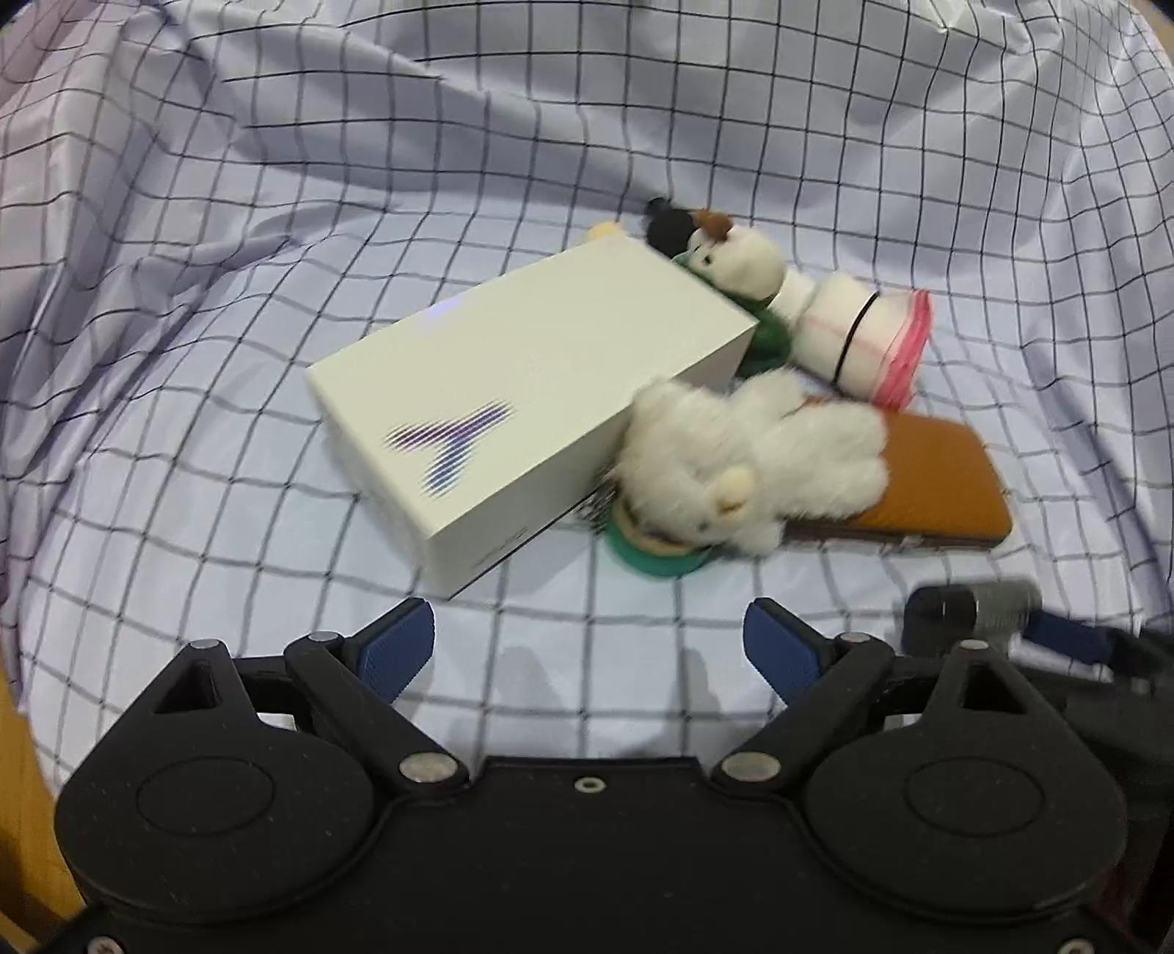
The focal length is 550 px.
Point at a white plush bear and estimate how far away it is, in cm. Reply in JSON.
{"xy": [742, 463], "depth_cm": 18.8}
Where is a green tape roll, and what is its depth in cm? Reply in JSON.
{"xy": [657, 555], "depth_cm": 20.9}
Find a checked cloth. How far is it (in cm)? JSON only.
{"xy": [221, 514], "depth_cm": 20.5}
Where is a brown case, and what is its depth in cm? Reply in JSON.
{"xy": [932, 492], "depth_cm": 23.5}
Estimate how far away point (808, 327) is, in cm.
28.6
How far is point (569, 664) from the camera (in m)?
0.19
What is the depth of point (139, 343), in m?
0.24
